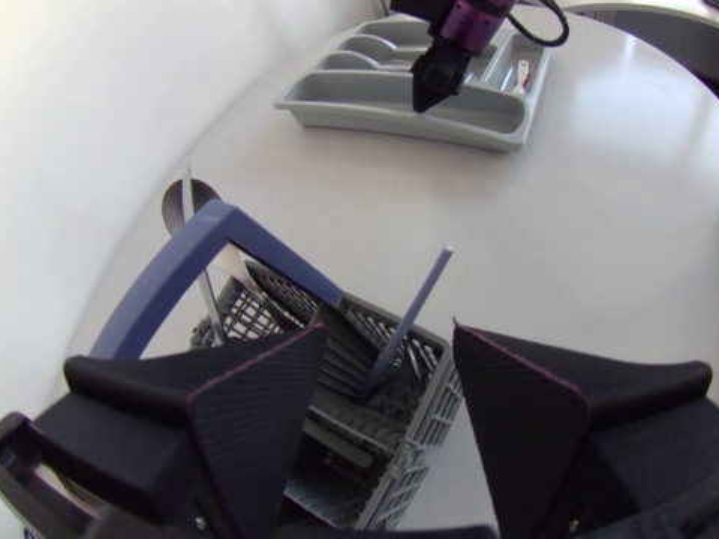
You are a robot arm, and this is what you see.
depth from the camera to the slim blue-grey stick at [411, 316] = 6.1 inches
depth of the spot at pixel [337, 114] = 16.4 inches
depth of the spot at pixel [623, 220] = 10.0 inches
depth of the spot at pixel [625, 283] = 9.0 inches
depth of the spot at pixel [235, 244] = 4.5 inches
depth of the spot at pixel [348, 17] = 34.3 inches
